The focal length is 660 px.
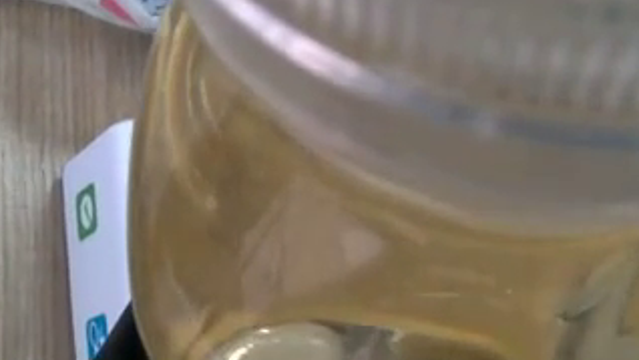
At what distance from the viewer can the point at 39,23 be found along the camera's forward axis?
278 millimetres

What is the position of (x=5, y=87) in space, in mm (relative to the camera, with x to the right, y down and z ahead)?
(-120, -35, 262)

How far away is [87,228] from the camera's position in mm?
234

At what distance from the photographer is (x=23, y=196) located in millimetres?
251

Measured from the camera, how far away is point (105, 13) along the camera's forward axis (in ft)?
0.836

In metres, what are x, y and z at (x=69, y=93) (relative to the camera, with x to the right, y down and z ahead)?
(-0.101, -0.035, 0.275)

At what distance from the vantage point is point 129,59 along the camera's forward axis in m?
0.296

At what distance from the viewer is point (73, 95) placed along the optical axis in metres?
0.276

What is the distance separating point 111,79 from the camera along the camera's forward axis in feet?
0.944

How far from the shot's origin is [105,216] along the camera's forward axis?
226 mm

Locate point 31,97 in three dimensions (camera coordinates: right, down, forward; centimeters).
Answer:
(-11.2, -3.2, 26.6)

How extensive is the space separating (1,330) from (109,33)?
0.435 feet

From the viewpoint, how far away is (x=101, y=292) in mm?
223
